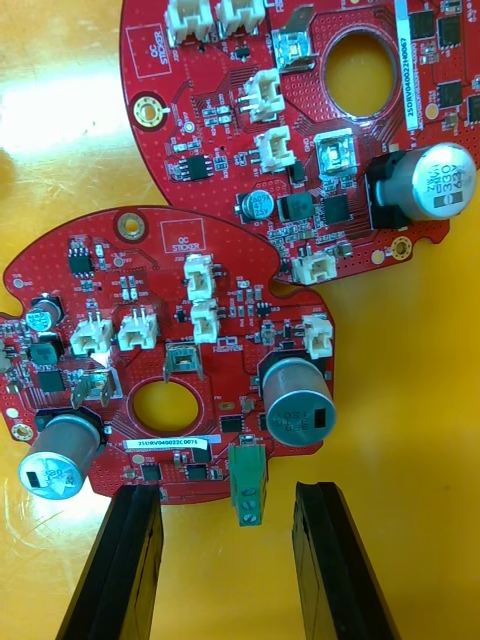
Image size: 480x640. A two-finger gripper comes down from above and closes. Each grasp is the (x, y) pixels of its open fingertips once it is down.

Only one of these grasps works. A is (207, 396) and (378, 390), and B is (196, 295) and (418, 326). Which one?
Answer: A

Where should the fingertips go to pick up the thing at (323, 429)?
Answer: [[219, 373], [369, 373]]

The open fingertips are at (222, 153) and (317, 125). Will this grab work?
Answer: Yes

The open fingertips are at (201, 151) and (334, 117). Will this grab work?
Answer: Yes

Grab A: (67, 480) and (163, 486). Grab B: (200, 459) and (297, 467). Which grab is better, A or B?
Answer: B

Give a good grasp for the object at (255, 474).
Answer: [[192, 473], [301, 473]]

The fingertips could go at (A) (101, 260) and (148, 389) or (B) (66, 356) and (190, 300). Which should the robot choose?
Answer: A

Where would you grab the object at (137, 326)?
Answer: [[85, 289], [132, 375]]

